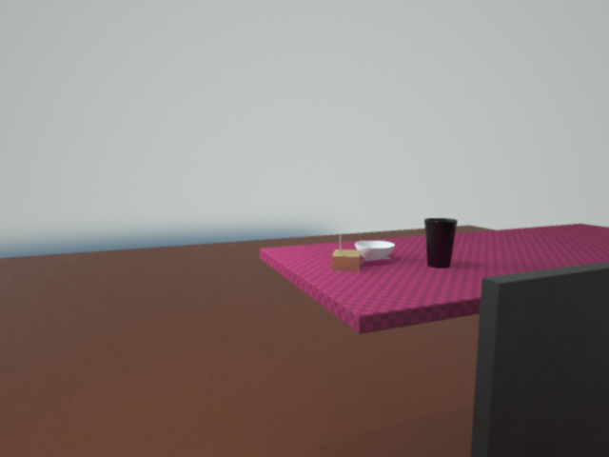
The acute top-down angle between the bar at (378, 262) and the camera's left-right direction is 20°.
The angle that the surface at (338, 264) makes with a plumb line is 0°.
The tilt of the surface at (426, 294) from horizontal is 0°.
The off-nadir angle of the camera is 81°.
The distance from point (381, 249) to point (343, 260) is 0.115 metres.
